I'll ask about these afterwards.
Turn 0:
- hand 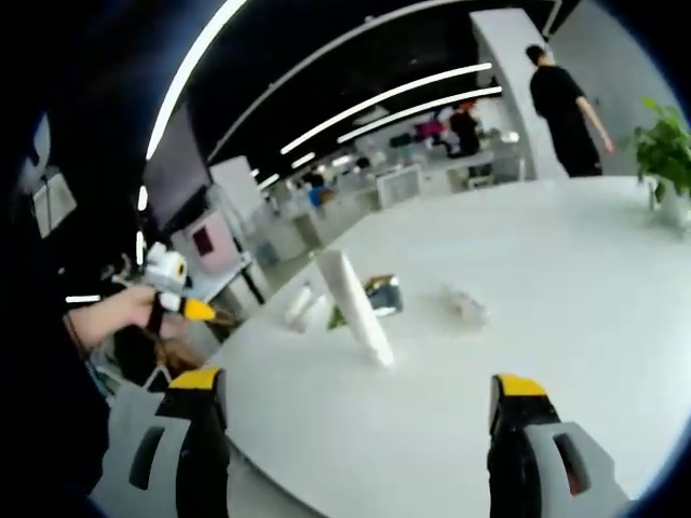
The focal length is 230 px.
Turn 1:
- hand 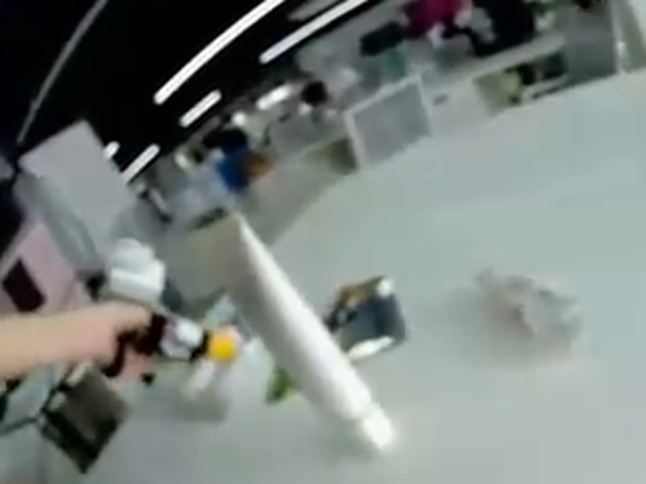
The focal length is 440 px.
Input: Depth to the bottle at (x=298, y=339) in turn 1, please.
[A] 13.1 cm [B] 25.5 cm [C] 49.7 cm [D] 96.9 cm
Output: B
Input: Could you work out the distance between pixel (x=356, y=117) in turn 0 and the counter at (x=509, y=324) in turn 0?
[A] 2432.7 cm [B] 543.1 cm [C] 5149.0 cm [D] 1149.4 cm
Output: B
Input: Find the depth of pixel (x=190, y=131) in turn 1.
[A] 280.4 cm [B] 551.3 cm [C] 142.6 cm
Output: B
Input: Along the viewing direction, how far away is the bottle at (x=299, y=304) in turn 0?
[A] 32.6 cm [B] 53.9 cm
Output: B
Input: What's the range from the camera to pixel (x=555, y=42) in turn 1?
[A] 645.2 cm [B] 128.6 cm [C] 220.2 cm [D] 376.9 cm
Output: C
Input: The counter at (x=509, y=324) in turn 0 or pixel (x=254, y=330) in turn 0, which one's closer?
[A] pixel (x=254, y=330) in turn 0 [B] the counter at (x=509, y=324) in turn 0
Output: B
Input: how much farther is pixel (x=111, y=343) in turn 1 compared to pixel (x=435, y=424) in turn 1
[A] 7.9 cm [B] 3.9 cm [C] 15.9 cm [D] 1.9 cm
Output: C
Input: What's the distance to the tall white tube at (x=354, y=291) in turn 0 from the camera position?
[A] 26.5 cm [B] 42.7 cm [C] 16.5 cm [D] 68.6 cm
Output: A
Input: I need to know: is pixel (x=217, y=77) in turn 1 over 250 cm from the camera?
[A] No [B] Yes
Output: B
